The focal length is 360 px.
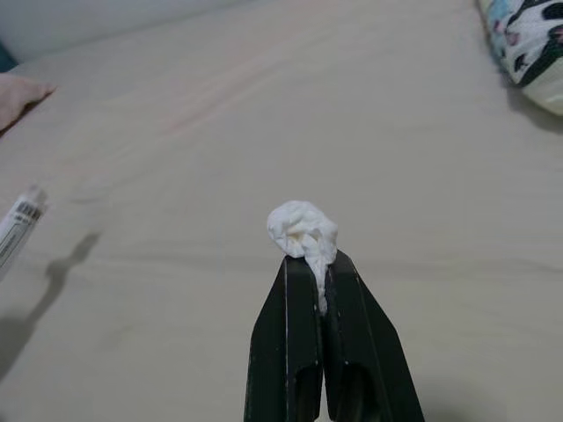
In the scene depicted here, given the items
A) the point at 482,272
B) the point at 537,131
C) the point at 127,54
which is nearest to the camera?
the point at 482,272

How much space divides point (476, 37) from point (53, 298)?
521 mm

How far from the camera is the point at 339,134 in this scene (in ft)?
1.170

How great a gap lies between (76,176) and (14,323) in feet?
0.724

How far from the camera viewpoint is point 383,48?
47.3 cm

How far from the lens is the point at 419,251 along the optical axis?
0.229 meters

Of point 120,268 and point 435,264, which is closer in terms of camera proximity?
point 435,264

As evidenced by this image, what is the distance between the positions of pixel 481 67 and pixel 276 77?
25.5cm

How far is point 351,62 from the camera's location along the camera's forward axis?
0.469 meters

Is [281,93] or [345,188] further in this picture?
[281,93]

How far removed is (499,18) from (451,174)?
0.710 ft

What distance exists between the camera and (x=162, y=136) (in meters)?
0.469

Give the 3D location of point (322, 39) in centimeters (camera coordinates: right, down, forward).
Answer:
(6.2, -26.4, 55.8)

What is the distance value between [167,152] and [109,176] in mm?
75

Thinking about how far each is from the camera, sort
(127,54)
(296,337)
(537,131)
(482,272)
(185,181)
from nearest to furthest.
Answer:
(296,337) → (482,272) → (537,131) → (185,181) → (127,54)

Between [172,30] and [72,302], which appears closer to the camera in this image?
[72,302]

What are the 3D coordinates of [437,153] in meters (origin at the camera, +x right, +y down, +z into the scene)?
(0.128, -0.044, 0.293)

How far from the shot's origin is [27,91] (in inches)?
31.47

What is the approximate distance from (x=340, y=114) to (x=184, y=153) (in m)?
0.186

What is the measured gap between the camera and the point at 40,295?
0.989 ft

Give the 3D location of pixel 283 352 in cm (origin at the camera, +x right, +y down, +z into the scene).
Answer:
(0.0, 2.8, 6.8)

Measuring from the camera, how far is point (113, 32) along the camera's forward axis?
97.9cm

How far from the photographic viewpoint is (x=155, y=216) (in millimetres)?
340
